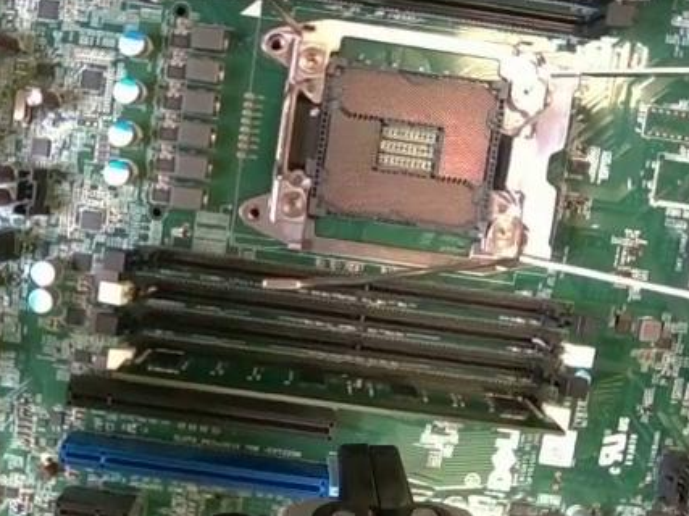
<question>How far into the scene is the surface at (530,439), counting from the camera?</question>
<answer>9.0 in.</answer>
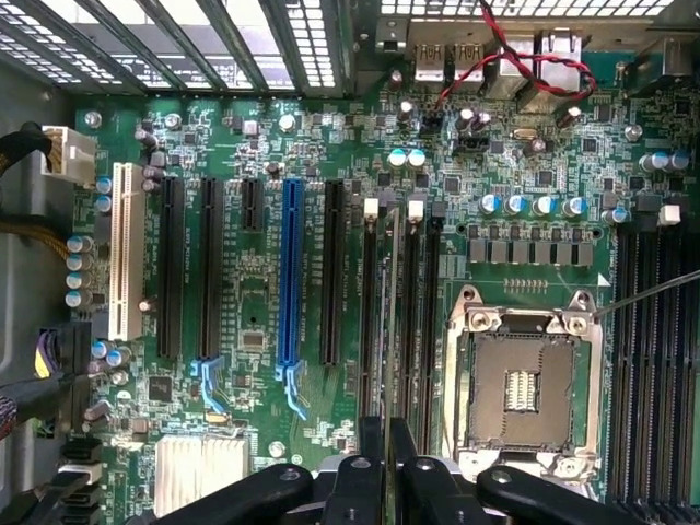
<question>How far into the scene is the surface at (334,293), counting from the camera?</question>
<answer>8.2 in.</answer>
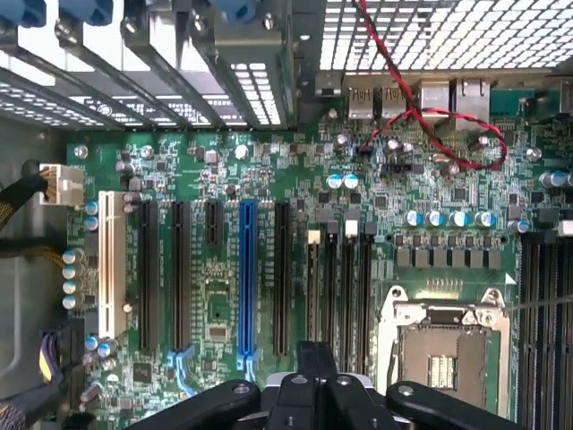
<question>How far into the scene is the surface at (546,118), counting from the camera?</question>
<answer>7.4 in.</answer>
